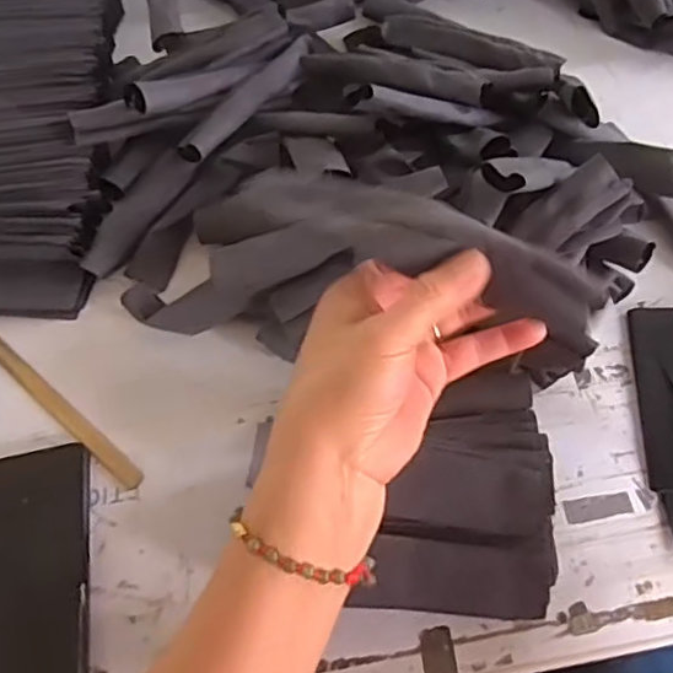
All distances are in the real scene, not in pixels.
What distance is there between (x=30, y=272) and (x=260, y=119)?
0.228 metres

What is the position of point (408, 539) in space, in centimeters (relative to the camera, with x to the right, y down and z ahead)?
(4.9, 13.1, 48.2)

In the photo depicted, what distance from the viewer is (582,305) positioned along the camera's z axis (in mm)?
315

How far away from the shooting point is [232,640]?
0.307m

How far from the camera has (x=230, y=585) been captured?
12.19 inches

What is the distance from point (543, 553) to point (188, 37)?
553 mm

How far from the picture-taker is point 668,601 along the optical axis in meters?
0.503

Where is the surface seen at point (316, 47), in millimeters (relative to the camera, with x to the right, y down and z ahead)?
(-20, -286, 688)

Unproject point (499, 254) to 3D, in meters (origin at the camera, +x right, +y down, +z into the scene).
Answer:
(0.075, -0.038, 0.320)

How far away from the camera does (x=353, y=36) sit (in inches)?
29.40

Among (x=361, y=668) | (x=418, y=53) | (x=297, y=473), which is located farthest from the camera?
(x=418, y=53)

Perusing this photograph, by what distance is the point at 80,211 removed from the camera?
0.614m

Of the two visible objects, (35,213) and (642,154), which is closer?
(642,154)

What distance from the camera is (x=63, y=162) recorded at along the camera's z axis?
0.627 meters

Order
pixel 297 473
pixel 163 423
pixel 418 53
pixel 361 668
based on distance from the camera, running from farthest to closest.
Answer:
pixel 418 53
pixel 163 423
pixel 361 668
pixel 297 473

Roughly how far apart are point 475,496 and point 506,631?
0.347 feet

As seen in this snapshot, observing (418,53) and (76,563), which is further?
(418,53)

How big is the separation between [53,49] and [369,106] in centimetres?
34.7

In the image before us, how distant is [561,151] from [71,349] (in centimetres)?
44.0

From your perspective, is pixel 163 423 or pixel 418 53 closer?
pixel 163 423

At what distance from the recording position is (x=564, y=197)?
0.480 m

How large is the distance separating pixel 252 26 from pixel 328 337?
443 mm

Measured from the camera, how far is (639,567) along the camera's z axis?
0.512 metres
